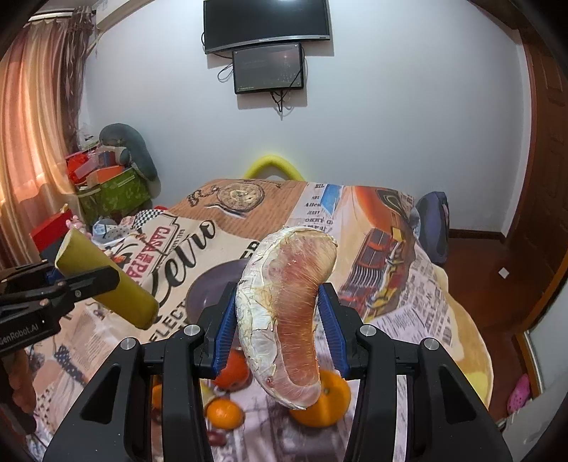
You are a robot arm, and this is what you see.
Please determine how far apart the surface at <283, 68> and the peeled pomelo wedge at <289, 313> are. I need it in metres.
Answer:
That's roughly 1.248m.
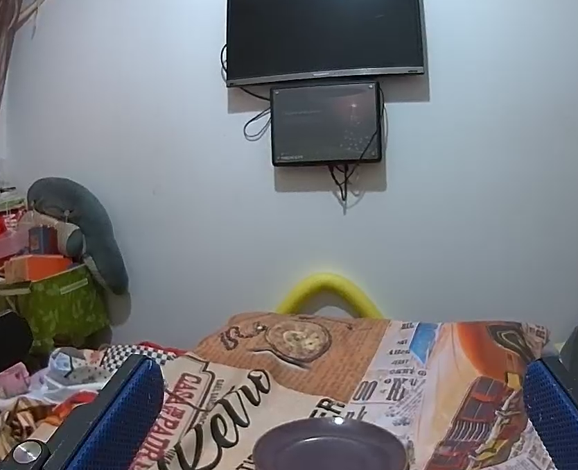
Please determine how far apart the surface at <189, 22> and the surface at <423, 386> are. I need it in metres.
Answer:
That's roughly 1.617m.
